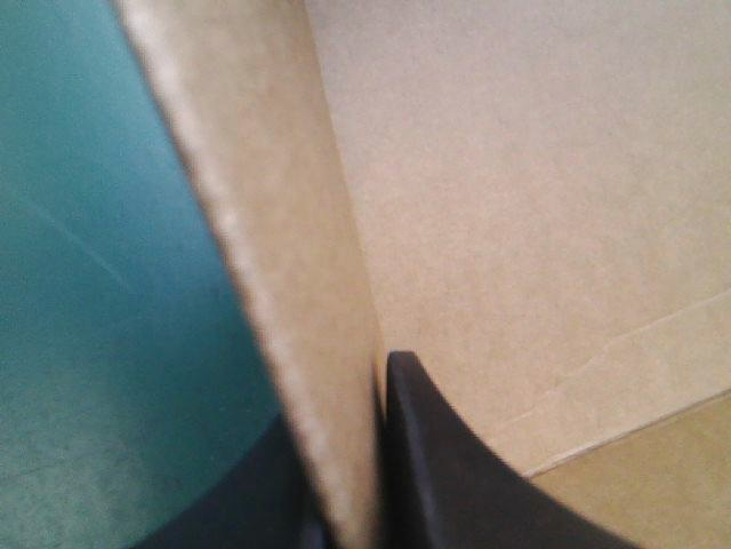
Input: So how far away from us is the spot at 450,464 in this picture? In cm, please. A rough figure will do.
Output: Approx. 8 centimetres.
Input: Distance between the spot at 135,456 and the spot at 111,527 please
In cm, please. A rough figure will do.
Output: Approx. 3 centimetres.
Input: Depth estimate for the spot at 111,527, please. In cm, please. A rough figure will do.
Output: Approx. 21 centimetres.
